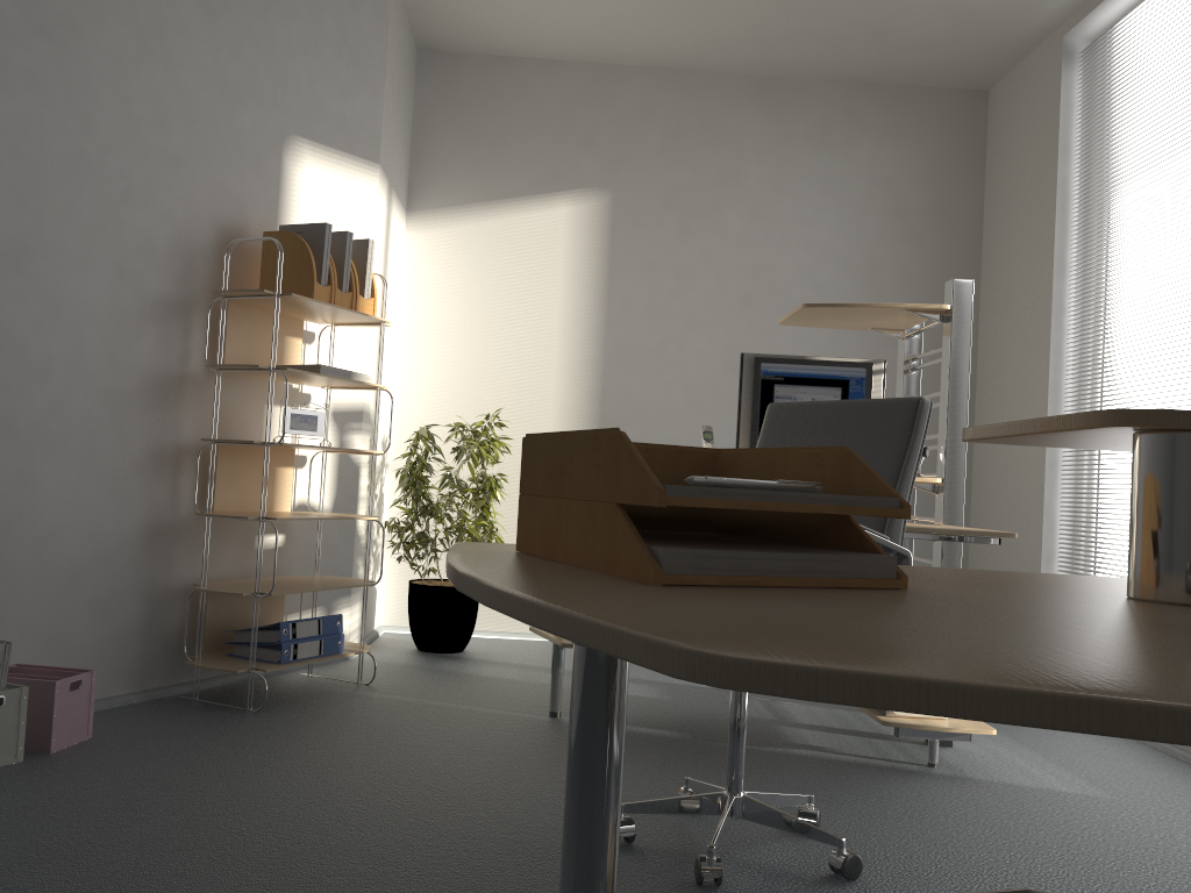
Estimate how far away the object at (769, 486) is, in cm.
85.7
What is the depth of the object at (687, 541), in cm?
92.1
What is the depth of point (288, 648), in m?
3.64
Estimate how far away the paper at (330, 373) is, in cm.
381.3
